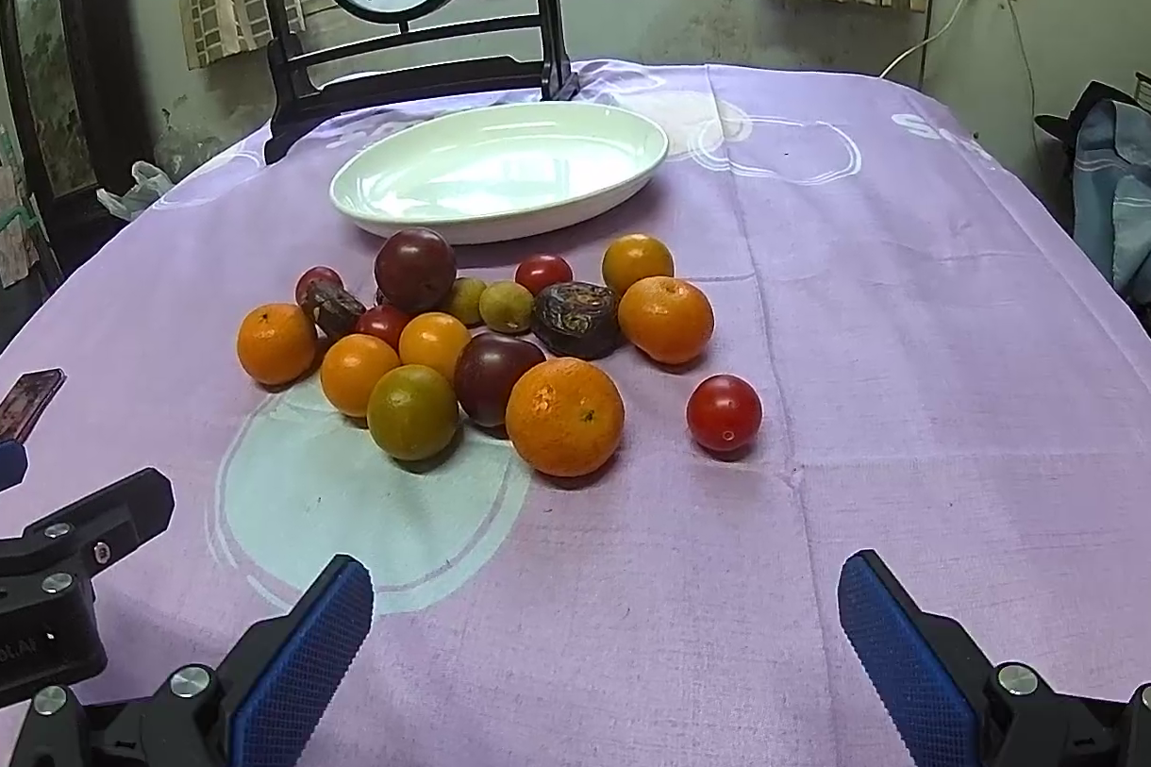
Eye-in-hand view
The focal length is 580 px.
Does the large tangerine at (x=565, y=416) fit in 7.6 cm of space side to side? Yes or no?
yes
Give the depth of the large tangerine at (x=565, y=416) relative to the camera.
The camera is 20.7 cm from the large tangerine at (x=565, y=416).
